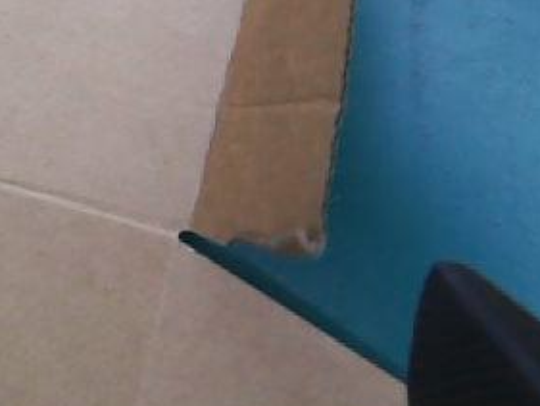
how far is it the surface at <147, 360> to the surface at <83, 52>
Measure in centimetres. A rough figure will do.
Around 9 cm
Not the pixel distance, the real one: how far is the surface at <218, 393> from the surface at <270, 287> (centimetres)? A rough figure will do.
Around 3 cm
Check whether the distance from the camera to the surface at <270, 287> is below 21 cm. True or false?
False
How far away from the viewer does the surface at <270, 376> sit (centimetres)? A rough figure will do.
Around 26 cm
Estimate the real-world distance between the surface at <358, 351> and the surface at <412, 66>. Measure in centimetres. A rough figure will do.
Around 8 cm
Say the depth of the surface at <147, 360>. Measure in centimetres. A rough figure will do.
Around 27 cm
Say the depth of the surface at <358, 351>. Measure in centimetres. A rough figure will do.
Around 26 cm
